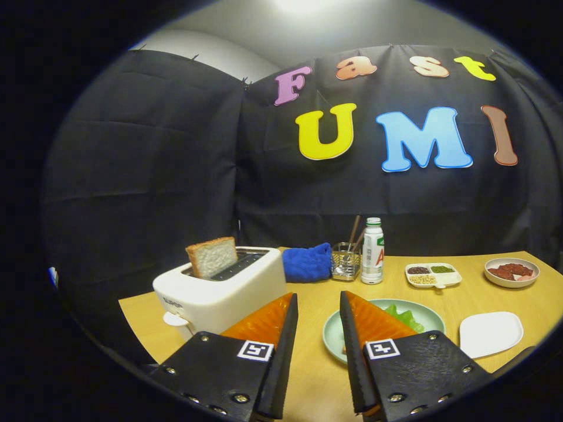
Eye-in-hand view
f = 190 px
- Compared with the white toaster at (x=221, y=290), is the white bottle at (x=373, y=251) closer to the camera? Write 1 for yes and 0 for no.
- 0
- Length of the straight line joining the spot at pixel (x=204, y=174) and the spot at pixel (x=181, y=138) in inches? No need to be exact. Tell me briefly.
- Around 10in.
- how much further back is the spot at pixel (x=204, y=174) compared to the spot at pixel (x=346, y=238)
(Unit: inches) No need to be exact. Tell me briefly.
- Looks like 9in.
